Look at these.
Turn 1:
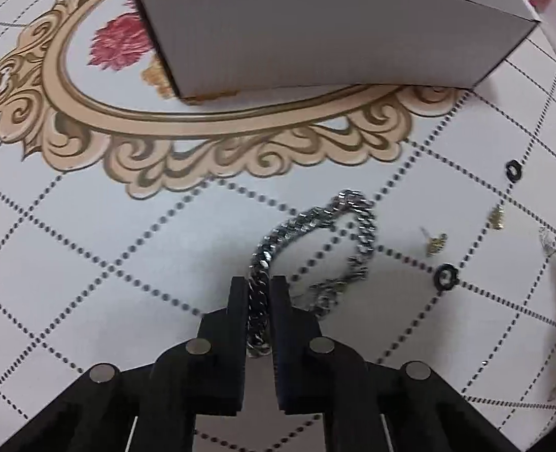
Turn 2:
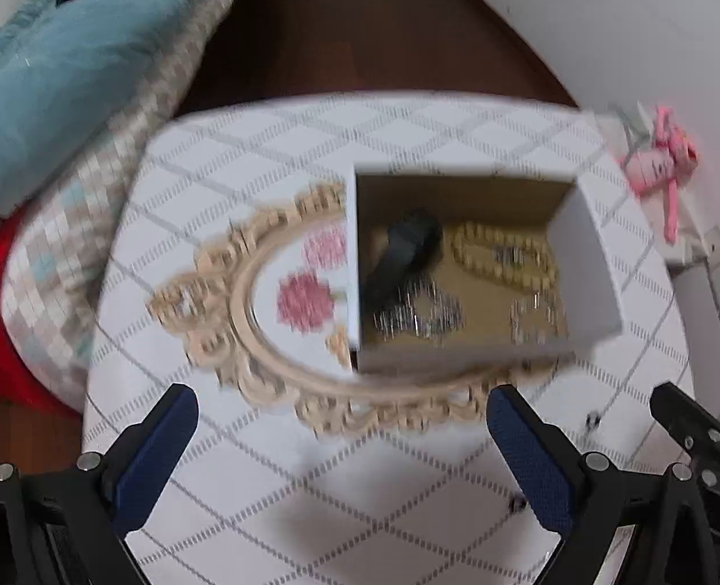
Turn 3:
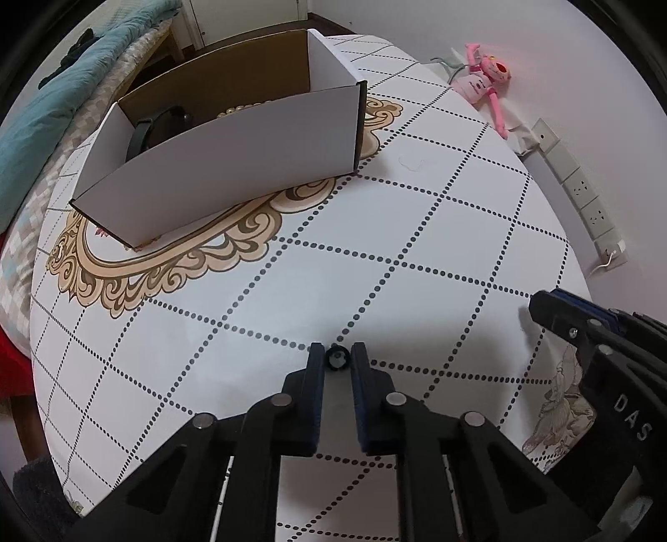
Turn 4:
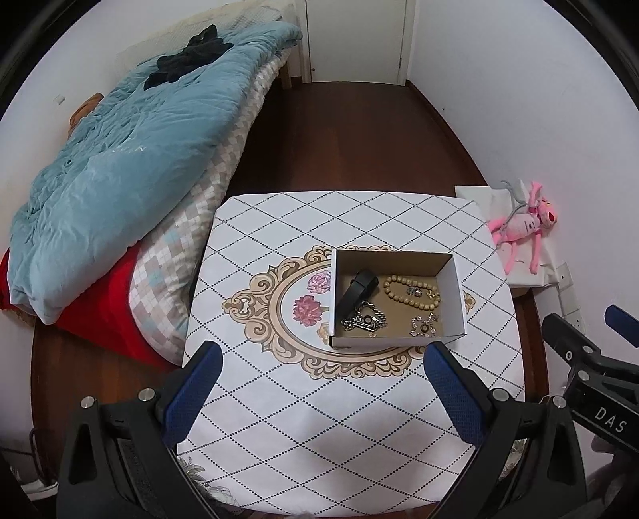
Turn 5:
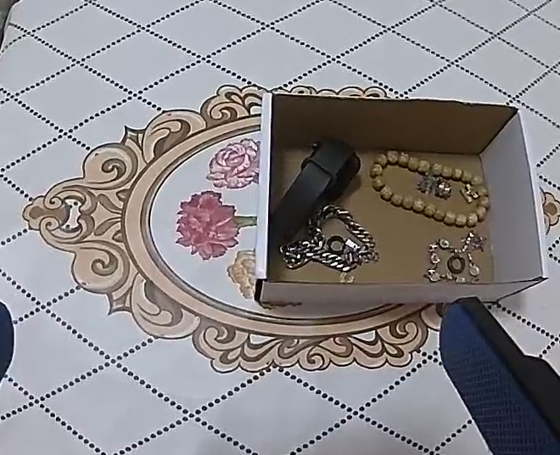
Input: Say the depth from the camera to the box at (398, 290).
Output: 30.5 cm
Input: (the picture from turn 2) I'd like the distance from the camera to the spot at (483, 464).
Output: 21.6 cm
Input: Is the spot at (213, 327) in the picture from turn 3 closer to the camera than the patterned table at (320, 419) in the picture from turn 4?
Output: yes
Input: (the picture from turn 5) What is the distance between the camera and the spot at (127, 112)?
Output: 38.5 cm
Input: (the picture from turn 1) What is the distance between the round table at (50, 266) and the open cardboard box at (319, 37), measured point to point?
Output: 16.4 cm
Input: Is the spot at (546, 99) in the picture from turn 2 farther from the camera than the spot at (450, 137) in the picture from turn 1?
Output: yes
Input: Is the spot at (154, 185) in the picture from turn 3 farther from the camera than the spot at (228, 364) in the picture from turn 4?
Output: no
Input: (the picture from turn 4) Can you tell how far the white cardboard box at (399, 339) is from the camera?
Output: 28.7 cm
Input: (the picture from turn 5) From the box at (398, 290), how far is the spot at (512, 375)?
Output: 22.0 cm
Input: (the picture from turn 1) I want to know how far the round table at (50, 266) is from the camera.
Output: 12.5 cm
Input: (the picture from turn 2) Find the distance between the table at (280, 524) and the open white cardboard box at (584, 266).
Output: 28.6 cm
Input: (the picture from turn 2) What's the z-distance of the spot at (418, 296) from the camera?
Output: 26.2 cm
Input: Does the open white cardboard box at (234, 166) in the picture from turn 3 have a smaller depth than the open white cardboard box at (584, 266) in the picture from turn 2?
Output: yes
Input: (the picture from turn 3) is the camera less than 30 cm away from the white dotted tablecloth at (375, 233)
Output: yes
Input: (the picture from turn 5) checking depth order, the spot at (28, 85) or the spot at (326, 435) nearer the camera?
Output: the spot at (326, 435)
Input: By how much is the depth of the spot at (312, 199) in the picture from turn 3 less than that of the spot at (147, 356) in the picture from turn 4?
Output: 24.7 cm
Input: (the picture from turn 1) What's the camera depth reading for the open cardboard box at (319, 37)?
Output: 10.8 cm
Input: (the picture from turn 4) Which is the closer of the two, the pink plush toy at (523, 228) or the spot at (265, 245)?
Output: the spot at (265, 245)
